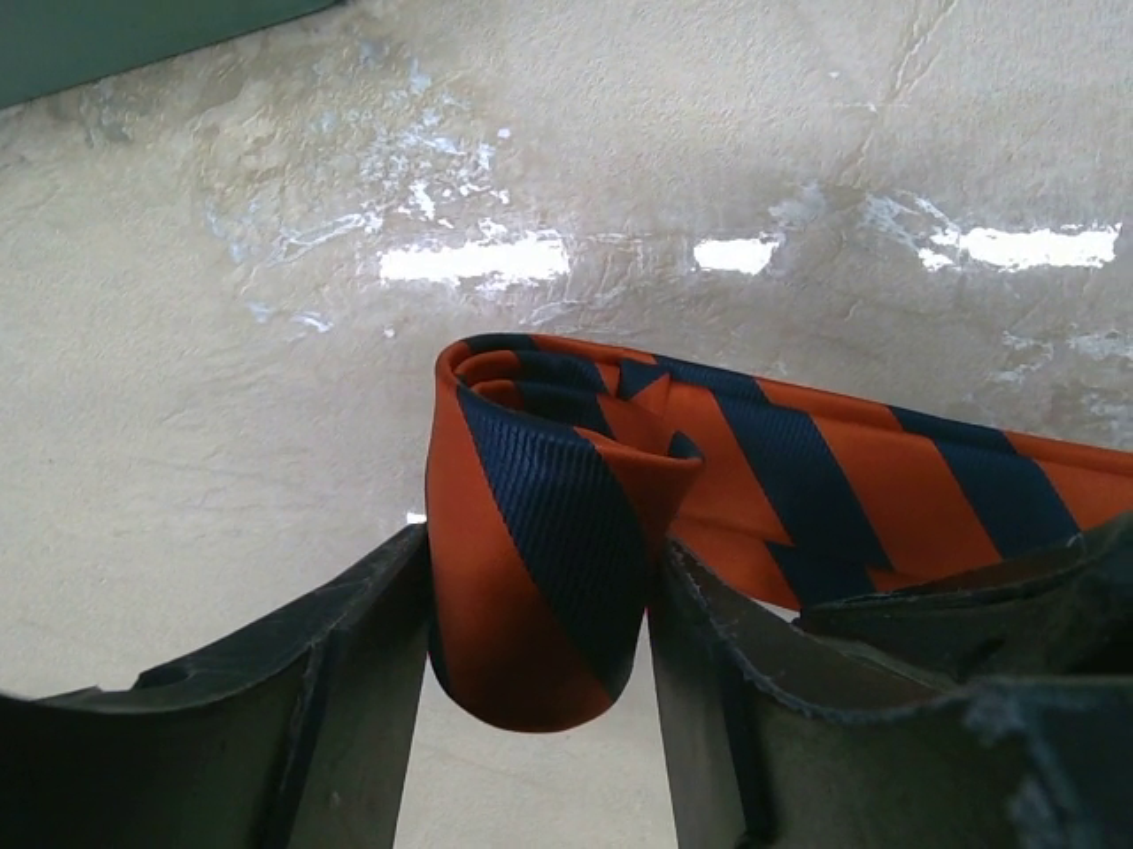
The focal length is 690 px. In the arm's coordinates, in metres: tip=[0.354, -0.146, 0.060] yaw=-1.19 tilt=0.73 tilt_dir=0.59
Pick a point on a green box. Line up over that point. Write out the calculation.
Green box: pixel (61, 45)
Where the gripper would land: (539, 544)
Offset right in the image ≈ -0.135 m
Offset up in the image ≈ 0.119 m
Image right, in the arm's axes = (cos(yaw), sin(yaw)) = (cos(-1.19), sin(-1.19)) = (0.372, -0.928)
Image up, in the arm's axes = (-sin(yaw), cos(yaw)) = (0.928, 0.372)
Move = offset right * image right + offset up * image up = -0.135 * (0.372, -0.928) + 0.119 * (0.928, 0.372) = (0.060, 0.170) m
New position = tip + move = (0.354, -0.146) + (0.060, 0.170) = (0.414, 0.024) m
Length of the move = sqrt(0.060^2 + 0.170^2) = 0.180 m
Lined up already (within 0.02 m)? 0.180 >= 0.02, so no
